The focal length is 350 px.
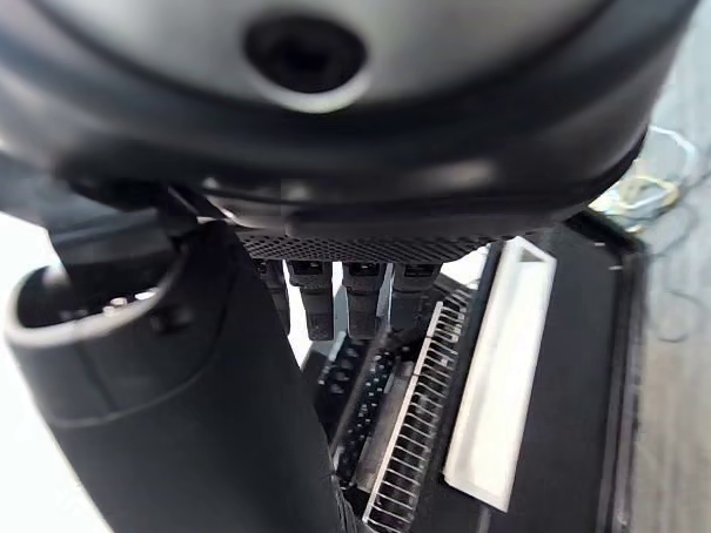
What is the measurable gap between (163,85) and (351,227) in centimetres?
3.6

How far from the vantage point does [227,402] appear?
2.29 inches

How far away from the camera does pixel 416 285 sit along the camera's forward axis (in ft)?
0.460

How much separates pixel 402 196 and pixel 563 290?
472mm

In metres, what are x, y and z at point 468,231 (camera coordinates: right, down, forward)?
(0.023, -0.007, 0.072)

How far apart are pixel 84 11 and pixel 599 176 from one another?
76mm

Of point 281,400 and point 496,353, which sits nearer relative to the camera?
point 281,400

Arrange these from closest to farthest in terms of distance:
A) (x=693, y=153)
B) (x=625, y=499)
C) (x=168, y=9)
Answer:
(x=168, y=9), (x=625, y=499), (x=693, y=153)

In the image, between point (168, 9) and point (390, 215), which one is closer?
point (168, 9)

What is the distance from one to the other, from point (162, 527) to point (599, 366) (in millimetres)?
509

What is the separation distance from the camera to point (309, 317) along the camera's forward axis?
165mm

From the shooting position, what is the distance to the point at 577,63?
46mm

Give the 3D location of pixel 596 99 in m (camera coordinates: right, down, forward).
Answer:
(0.034, -0.023, 0.051)

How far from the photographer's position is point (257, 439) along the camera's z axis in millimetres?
64

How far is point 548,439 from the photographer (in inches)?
15.06

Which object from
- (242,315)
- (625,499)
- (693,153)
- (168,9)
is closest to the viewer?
(168,9)

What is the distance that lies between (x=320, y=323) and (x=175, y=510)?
0.112m

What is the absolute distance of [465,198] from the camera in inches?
2.42

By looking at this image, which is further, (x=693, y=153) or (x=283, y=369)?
(x=693, y=153)

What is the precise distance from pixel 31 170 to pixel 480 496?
420 millimetres

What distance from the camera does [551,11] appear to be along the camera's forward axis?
40mm

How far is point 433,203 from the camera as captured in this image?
6.2cm

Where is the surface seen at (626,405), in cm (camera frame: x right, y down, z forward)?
(33.4, 17.2, 43.0)
